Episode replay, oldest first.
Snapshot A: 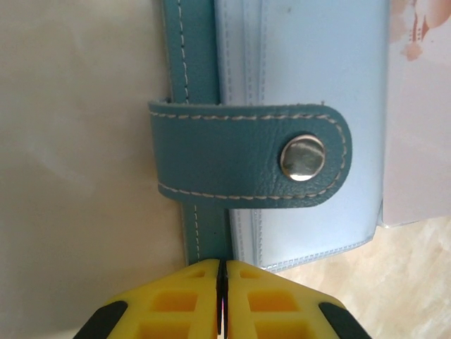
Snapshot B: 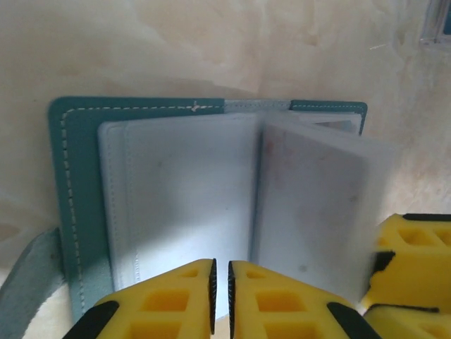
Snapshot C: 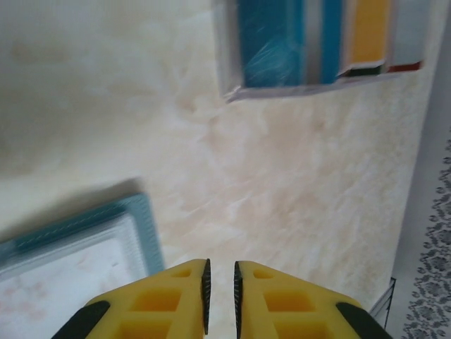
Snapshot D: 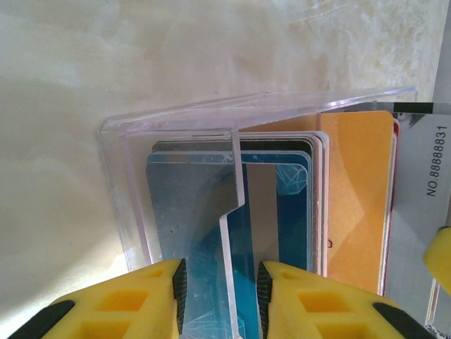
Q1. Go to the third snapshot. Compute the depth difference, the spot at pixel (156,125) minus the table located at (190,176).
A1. -0.9 inches.

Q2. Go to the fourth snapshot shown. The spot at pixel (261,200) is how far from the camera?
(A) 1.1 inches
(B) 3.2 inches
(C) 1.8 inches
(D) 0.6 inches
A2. (B)

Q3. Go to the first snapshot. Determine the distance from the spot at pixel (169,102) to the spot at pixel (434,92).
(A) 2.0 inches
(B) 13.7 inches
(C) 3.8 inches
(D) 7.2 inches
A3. (C)

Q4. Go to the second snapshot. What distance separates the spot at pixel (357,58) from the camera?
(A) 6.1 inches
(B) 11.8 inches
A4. (A)

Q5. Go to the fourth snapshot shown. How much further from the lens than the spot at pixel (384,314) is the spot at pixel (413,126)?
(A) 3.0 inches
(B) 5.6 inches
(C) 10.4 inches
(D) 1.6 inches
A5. (D)

